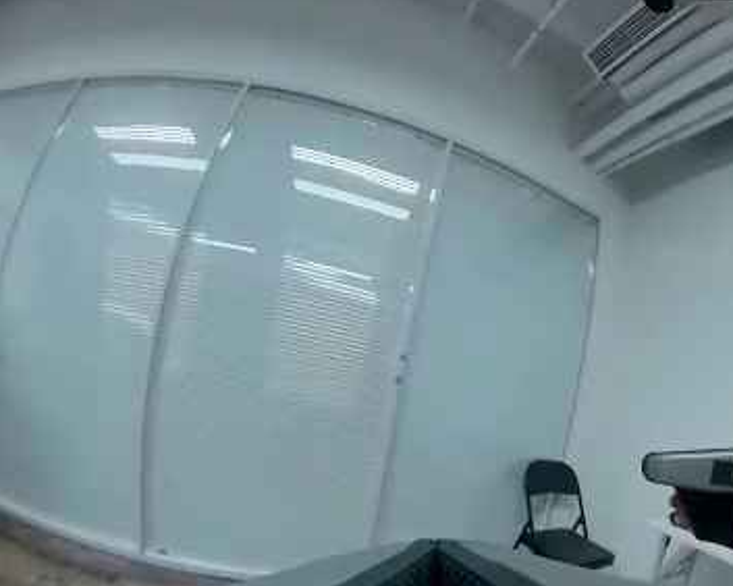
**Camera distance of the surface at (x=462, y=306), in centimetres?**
approximately 153.7 centimetres

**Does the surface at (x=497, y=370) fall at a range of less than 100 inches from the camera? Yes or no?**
yes

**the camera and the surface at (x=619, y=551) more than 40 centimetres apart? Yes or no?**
yes

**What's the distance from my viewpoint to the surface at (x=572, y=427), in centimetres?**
approximately 145.7 centimetres

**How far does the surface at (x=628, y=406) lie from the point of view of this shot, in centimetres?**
approximately 136.2 centimetres

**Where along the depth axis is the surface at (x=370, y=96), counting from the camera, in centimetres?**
approximately 172.7 centimetres

